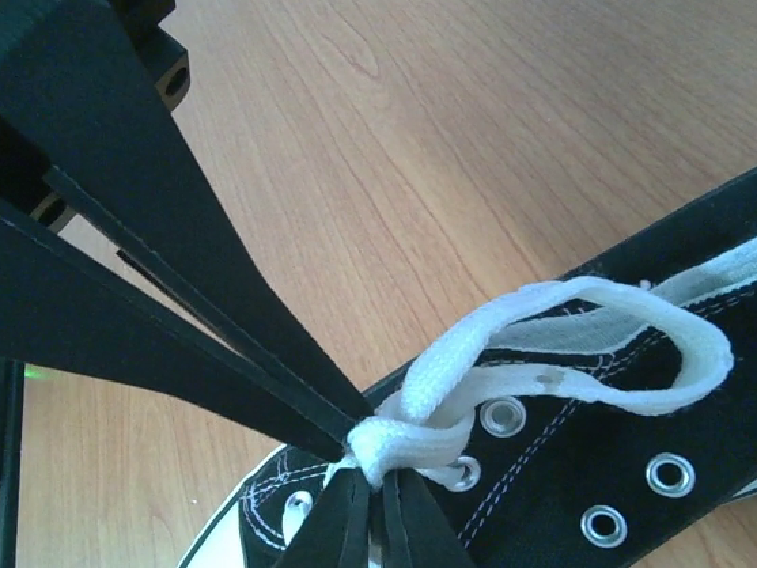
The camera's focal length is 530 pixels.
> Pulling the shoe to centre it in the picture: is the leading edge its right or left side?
Left
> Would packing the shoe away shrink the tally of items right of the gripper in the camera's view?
Yes
